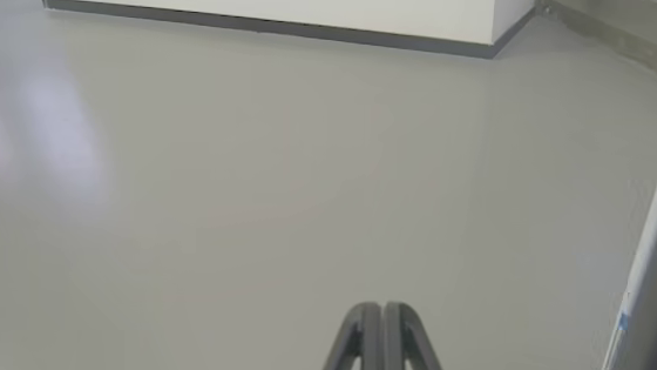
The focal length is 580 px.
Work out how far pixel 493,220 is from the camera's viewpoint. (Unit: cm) Approximately 105.4 cm
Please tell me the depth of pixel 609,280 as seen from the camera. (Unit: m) Approximately 0.917 m
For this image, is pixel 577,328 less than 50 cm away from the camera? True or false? False
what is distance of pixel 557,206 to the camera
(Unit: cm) Approximately 110.5 cm
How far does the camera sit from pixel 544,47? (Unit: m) Approximately 1.848 m
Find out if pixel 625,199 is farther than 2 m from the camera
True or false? False
